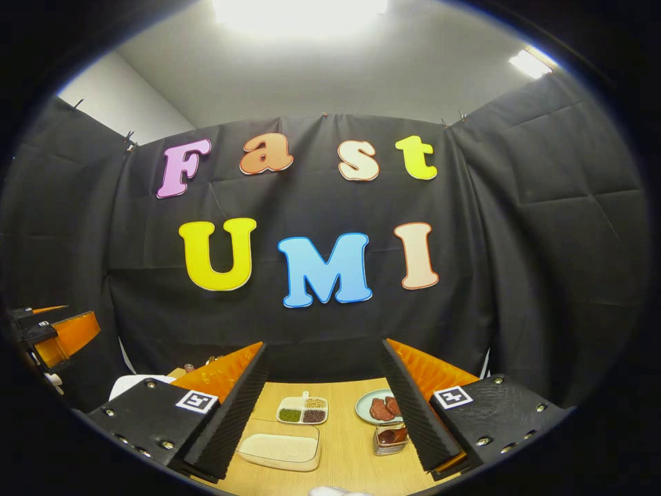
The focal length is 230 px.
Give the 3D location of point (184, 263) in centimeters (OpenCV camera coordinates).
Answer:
(-59.1, 6.9, 76.2)

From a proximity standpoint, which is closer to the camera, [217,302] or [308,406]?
[308,406]

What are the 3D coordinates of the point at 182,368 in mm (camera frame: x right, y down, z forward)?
(-669, 618, 696)

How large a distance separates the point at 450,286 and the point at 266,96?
7.585 ft

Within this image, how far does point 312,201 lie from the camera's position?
34.27 inches

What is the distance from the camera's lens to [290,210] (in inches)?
33.59

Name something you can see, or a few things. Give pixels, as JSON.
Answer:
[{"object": "small jar", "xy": [390, 439]}]

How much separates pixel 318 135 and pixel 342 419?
1.283 m

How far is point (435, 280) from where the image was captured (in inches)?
33.82

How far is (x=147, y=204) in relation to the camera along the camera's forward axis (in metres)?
0.770

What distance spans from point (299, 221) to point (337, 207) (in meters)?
0.166

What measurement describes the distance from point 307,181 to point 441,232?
2.088 ft

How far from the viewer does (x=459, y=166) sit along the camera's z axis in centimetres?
97.1

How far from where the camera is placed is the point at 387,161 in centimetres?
95.8

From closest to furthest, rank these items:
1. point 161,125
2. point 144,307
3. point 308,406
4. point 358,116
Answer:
point 308,406 < point 144,307 < point 358,116 < point 161,125

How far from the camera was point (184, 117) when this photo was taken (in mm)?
1612

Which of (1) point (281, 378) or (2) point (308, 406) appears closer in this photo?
(2) point (308, 406)

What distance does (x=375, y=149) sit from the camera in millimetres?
967
